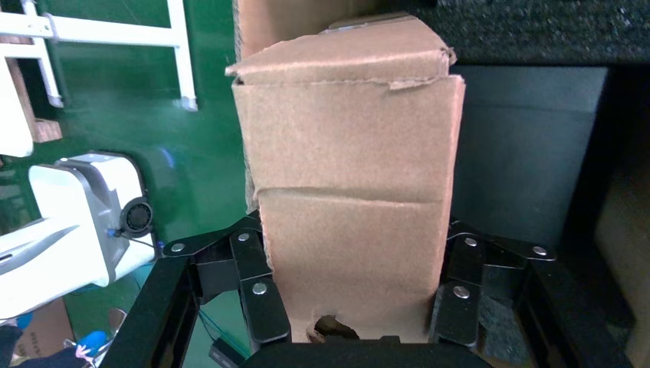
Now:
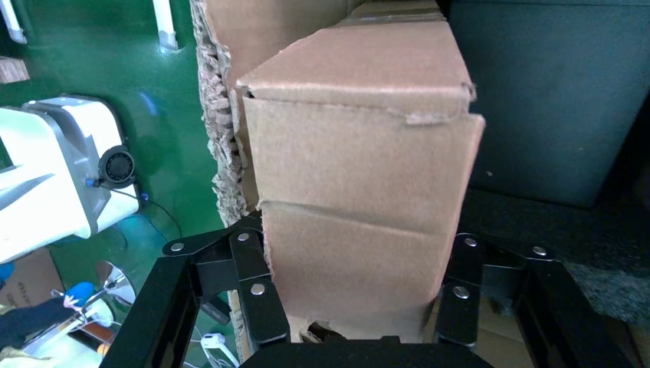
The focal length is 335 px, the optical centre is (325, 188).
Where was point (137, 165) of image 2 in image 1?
[155, 214]
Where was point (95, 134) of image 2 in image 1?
[119, 187]
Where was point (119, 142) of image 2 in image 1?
[139, 194]
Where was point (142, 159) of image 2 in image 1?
[160, 209]
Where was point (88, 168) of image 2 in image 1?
[110, 219]
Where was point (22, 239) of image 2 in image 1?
[46, 288]
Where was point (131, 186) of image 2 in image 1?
[148, 235]
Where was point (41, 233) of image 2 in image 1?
[63, 282]
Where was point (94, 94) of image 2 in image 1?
[119, 150]
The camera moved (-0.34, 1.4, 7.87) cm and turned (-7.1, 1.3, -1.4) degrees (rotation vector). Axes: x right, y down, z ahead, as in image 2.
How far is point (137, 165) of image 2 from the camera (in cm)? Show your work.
In image 1: (155, 214)
Lens distortion: small
With the camera's turn undone = (155, 214) rotated by (7.1, -1.3, 1.4) degrees = (145, 168)
Disparity in x = 145 - 137 = 8 px, too small to triangulate
Estimated depth ≈ 153.7 cm
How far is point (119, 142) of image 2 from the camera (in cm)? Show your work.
In image 1: (139, 194)
Lens distortion: small
With the camera's turn undone = (139, 194) rotated by (7.1, -1.3, 1.4) degrees = (128, 147)
Disparity in x = 128 - 119 = 9 px, too small to triangulate
Estimated depth ≈ 146.9 cm
